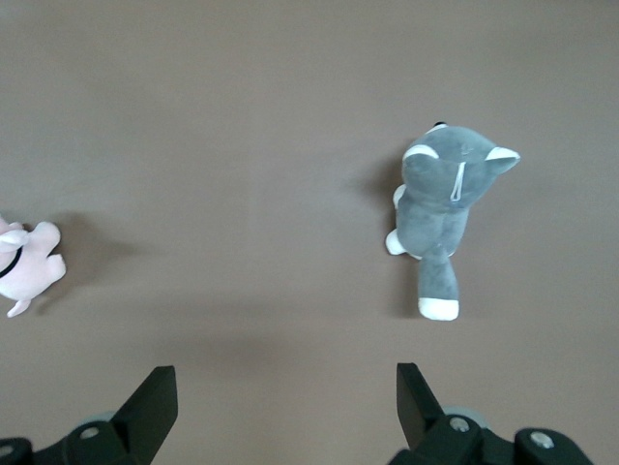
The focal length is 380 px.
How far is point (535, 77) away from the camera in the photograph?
61.0 cm

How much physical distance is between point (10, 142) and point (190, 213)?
12.33 inches

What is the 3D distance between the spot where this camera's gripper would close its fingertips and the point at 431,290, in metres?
0.381

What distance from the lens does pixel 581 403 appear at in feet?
2.012

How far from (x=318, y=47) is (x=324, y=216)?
27.4 centimetres

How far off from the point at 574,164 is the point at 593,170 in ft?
0.107

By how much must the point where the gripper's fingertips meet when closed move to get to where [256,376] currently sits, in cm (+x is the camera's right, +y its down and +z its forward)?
(-7.9, 17.2, 44.4)

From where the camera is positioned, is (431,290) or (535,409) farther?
(535,409)

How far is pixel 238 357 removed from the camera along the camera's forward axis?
60.8cm

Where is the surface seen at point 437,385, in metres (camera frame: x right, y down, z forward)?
(0.207, 0.248, 0.611)

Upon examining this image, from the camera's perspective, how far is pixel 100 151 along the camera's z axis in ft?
1.977

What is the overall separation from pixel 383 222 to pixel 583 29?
457mm

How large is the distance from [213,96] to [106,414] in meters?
0.545

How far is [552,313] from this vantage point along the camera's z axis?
61.2cm

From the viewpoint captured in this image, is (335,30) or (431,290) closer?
(431,290)

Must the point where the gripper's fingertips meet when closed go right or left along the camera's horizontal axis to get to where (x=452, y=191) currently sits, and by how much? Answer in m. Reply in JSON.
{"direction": "right", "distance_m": 0.186}

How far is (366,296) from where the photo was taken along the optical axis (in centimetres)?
60.9

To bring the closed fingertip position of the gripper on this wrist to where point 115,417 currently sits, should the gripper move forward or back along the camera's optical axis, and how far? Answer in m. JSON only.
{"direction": "back", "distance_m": 0.050}

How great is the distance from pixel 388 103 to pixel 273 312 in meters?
0.388

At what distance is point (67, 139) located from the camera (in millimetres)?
602

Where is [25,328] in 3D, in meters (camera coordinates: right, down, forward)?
(-0.465, 0.154, 0.602)

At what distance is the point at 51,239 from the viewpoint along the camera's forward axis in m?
0.578

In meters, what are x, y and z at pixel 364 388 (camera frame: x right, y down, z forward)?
(0.086, 0.253, 0.610)

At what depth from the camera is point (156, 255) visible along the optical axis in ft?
1.984
